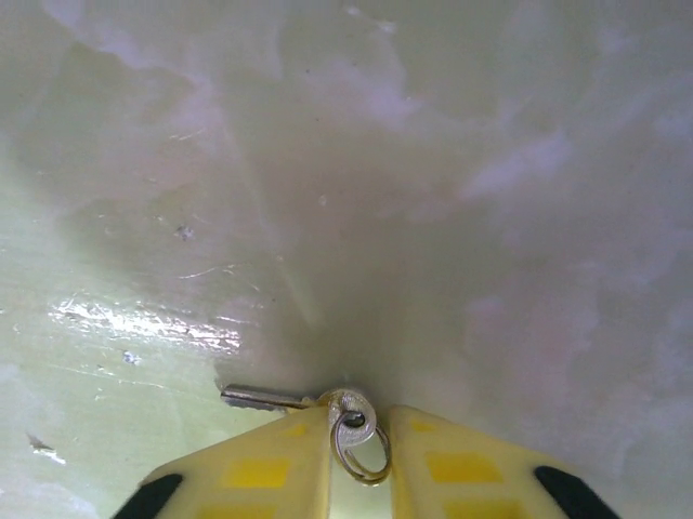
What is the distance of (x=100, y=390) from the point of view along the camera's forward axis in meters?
0.094

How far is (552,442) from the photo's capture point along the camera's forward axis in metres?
0.095

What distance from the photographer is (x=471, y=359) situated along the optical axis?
0.091 meters

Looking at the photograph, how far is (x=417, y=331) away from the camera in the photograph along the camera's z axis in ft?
0.296

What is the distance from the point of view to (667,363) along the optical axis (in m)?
0.091

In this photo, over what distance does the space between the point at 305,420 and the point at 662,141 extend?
89 millimetres

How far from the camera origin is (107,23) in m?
0.079

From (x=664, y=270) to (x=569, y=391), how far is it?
0.032 meters

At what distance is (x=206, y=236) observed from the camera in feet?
0.284

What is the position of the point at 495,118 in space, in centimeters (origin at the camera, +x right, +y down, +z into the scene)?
(2.8, -2.7, 8.1)

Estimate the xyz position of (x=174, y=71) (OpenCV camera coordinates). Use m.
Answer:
(-0.034, -0.036, 0.080)

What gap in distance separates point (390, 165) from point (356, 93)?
15mm

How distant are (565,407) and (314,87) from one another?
87 millimetres

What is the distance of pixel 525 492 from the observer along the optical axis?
57 mm

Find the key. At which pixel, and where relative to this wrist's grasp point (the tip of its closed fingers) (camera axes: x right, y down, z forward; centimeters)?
(265, 398), offset (-2.0, -0.6, 0.1)
